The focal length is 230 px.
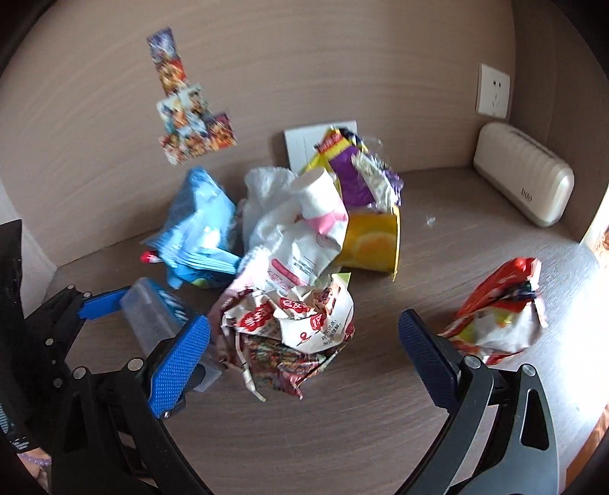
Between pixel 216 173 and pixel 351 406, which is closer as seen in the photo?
pixel 351 406

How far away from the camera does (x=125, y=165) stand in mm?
212

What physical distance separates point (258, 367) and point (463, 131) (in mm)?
393

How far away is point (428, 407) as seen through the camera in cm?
11.1

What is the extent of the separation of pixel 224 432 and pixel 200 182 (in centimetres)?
18.1

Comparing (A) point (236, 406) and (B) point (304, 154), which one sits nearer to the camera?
(A) point (236, 406)

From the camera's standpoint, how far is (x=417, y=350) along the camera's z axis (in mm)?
86

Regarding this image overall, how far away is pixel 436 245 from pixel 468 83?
256 mm

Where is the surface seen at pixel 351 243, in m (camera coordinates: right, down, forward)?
(0.035, -0.005, 0.169)

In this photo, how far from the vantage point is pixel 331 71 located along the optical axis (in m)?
0.195

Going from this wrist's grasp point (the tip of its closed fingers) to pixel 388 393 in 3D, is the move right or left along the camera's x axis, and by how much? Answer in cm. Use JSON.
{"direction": "right", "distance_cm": 5.4}

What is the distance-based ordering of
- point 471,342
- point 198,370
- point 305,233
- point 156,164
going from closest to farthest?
1. point 471,342
2. point 198,370
3. point 305,233
4. point 156,164

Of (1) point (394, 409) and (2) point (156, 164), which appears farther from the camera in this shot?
(2) point (156, 164)

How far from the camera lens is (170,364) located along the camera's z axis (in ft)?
0.225

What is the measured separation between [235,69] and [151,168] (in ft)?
0.497

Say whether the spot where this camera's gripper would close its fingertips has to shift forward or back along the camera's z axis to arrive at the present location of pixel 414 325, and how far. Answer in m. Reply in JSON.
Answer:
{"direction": "back", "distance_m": 0.038}

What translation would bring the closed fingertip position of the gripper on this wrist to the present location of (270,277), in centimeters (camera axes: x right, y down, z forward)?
(-2.7, -1.6, 4.8)

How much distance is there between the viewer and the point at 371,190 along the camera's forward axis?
7.41 inches

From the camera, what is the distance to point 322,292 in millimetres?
133

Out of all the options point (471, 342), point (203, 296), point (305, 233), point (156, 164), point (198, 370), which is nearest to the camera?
point (471, 342)

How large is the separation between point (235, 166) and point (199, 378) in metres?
0.227

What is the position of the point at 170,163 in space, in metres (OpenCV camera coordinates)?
(-0.159, -0.103, 0.231)

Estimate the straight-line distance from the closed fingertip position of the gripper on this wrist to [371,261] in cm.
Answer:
6.7

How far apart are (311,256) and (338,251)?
0.067 ft

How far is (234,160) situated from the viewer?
0.826 feet

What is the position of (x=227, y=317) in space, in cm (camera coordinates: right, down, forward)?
(-4.0, 3.5, 11.4)

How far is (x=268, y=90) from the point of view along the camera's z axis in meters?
0.201
